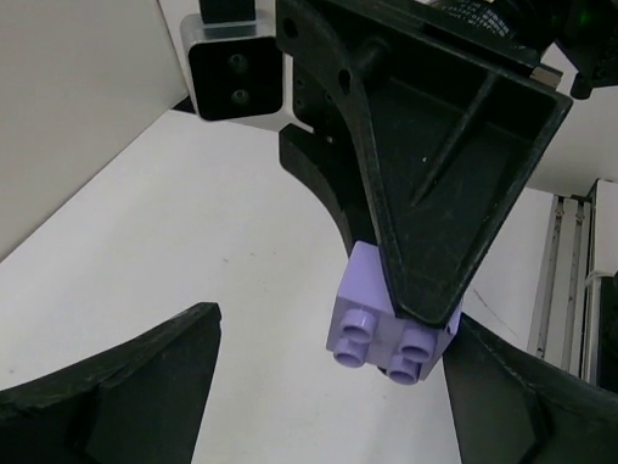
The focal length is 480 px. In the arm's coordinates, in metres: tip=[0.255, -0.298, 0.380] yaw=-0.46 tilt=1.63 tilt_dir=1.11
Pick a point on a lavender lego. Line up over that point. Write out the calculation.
Lavender lego: pixel (366, 334)
Where the gripper would land: below the picture
Offset right in the picture ≈ 0.012 m
Offset up in the picture ≈ -0.019 m (as if seen from straight overhead; perspective puts the point's pixel above the landing spot)
Picture right, in the arm's axes = (cos(yaw), sin(yaw)) = (cos(-0.46), sin(-0.46)) = (0.896, -0.444)
Picture up, in the arm's axes = (-sin(yaw), cos(yaw)) = (0.444, 0.896)
Move = offset right · picture right + offset up · picture up = 0.012 · (0.896, -0.444) + (-0.019) · (0.444, 0.896) = (0.002, -0.022) m
Target = tip + move = (0.255, -0.298) + (0.002, -0.022) = (0.257, -0.320) m
Distance to move = √(0.002² + (-0.022)²) = 0.022 m
Lined up before the move (within 0.02 m)? 0.022 ≥ 0.02, so no
